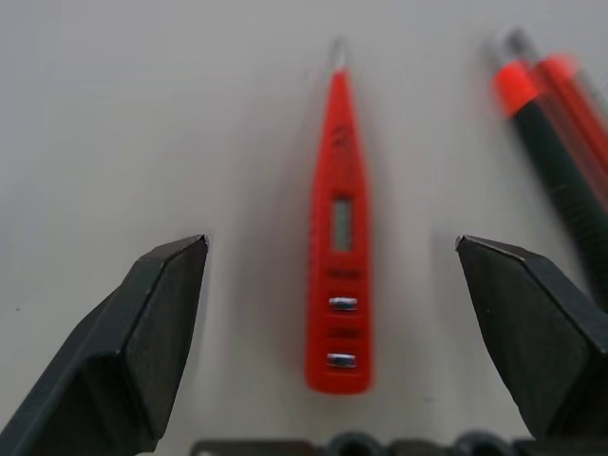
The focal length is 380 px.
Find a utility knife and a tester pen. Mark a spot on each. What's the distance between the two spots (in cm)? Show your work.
Utility knife: at (560, 161), depth ~ 12.0 cm
Tester pen: at (339, 238), depth ~ 10.2 cm
Difference in the image plane ~ 7.8 cm
Depth difference = 12.0 - 10.2 = 1.8 cm
Distance = sqrt(difference in the image plane**2 + depth difference**2) = sqrt(7.8**2 + 1.8**2) = 8.0 cm
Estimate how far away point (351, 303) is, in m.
0.10
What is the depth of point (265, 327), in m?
0.10
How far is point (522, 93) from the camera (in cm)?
13.0
